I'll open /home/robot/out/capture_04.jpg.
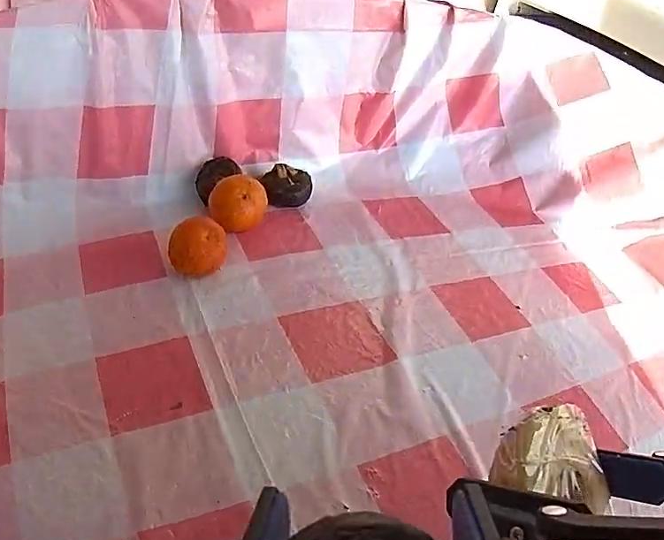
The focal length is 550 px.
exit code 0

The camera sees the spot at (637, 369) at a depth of 344 millimetres.
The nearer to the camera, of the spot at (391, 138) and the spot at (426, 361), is the spot at (426, 361).
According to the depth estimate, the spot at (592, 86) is 449 millimetres from the camera.
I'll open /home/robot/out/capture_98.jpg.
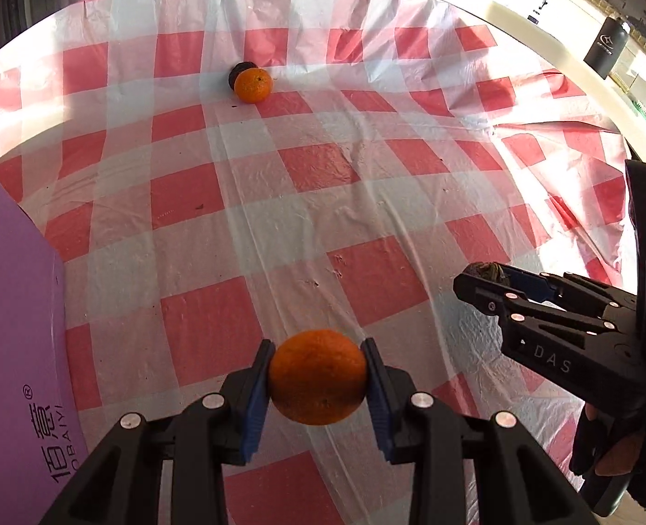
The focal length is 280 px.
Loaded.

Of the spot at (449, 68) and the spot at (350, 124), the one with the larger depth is the spot at (449, 68).
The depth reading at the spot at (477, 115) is 331 millimetres.
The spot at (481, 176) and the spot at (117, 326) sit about 362 millimetres from each other.
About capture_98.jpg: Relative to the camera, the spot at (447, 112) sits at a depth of 348 millimetres.
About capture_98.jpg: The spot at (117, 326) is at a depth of 137 millimetres.
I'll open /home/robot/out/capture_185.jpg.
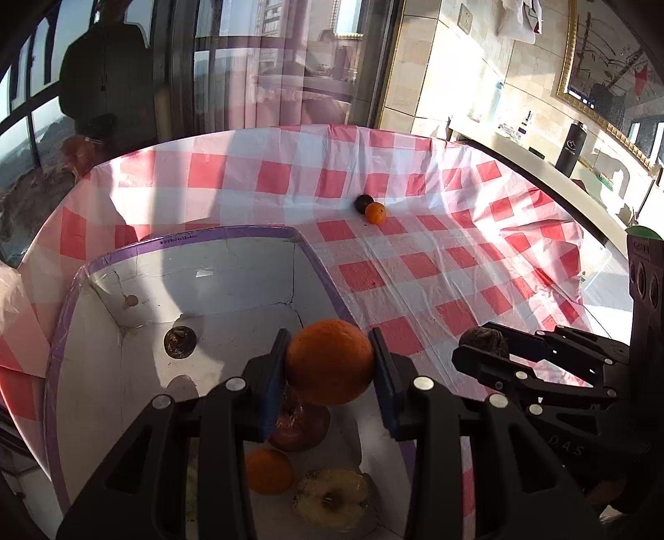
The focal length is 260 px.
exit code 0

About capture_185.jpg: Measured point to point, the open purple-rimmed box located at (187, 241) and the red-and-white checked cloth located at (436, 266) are 371 millimetres apart.
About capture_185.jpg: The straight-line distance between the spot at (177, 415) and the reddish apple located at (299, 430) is 135 millimetres.
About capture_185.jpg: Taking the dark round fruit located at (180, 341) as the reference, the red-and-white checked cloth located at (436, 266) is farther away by 180 millimetres.
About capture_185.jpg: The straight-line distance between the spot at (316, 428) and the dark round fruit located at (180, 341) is 166 millimetres.
